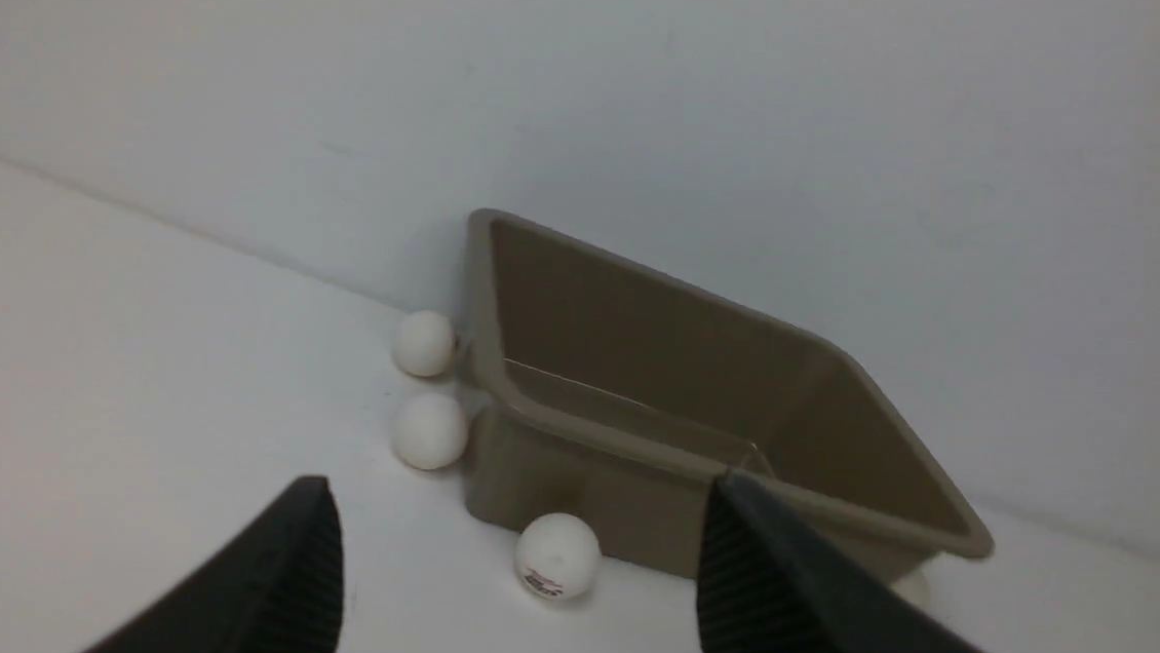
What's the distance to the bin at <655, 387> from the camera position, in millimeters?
647 millimeters
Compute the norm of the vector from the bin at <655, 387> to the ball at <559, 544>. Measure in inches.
9.2 inches
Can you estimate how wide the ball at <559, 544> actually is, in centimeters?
4.0 centimeters
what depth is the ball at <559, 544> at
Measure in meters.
0.435 meters
